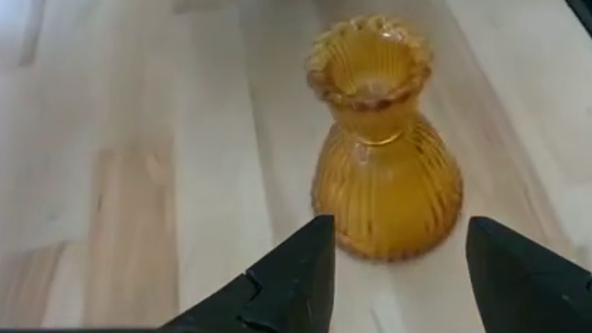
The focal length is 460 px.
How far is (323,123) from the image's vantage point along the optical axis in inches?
9.64

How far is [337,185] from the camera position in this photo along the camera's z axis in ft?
0.63

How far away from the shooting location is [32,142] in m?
0.28

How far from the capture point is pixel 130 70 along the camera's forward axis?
11.54 inches

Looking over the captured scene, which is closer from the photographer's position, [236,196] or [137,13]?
[236,196]

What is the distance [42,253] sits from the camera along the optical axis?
0.23 meters

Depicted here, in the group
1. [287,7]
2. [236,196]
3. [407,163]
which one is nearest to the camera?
[407,163]

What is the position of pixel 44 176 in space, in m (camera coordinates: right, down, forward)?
(-0.129, 0.005, 0.260)

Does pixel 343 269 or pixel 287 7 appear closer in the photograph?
pixel 343 269

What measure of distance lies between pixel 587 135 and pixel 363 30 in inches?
5.23

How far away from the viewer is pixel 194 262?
0.714 feet

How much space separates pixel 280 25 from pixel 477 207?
16.8cm

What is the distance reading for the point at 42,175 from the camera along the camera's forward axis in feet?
0.85

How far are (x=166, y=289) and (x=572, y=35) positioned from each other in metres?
0.25

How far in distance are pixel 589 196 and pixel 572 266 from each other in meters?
0.15

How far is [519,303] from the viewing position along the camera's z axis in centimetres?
7.5

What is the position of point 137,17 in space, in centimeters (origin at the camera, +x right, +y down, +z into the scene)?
(-10.3, -9.9, 31.9)

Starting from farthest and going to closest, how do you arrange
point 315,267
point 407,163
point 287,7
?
point 287,7, point 407,163, point 315,267

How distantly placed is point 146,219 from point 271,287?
0.18 meters

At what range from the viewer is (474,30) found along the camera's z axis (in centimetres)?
25.7

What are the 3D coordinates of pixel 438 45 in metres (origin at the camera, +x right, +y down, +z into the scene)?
(0.082, -0.070, 0.256)
